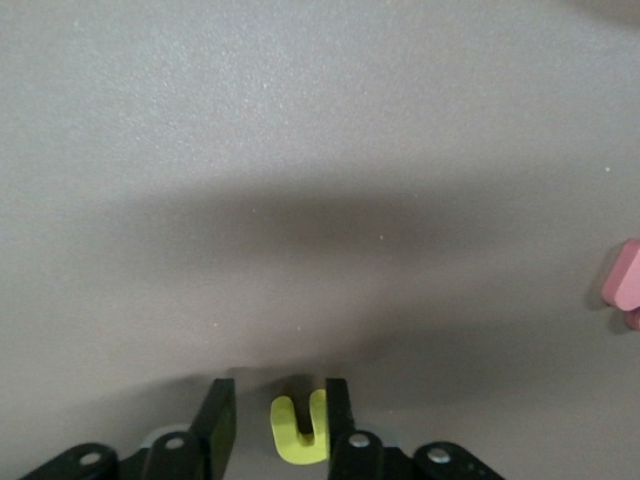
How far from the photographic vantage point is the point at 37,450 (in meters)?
0.167

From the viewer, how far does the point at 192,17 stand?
0.464ft

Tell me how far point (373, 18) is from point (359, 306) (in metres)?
0.097

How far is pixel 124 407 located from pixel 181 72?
121mm

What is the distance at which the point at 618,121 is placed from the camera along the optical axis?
0.515ft

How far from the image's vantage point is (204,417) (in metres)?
0.133

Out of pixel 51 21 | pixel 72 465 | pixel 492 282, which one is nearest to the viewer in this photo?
pixel 72 465

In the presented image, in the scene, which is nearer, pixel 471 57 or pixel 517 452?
pixel 471 57

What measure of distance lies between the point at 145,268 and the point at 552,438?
0.166 m

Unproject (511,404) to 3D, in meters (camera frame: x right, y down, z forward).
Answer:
(0.072, 0.062, 0.175)

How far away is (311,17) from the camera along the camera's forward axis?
0.144 m

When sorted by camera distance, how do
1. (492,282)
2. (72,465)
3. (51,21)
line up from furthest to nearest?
(492,282)
(51,21)
(72,465)

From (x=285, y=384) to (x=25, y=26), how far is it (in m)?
0.147

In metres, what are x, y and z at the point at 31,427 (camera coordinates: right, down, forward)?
(-0.106, 0.069, 0.165)

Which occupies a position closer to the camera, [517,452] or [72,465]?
[72,465]

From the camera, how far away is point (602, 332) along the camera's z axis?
0.564 ft

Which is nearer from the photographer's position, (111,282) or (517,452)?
(111,282)

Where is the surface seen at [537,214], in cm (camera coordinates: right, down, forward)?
(7.6, -0.9, 16.1)

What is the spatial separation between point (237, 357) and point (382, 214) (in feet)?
0.239

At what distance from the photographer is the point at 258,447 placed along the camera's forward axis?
172mm

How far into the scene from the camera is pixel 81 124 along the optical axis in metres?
0.145

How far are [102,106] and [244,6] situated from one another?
5.6 centimetres

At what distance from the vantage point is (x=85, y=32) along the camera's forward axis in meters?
0.140
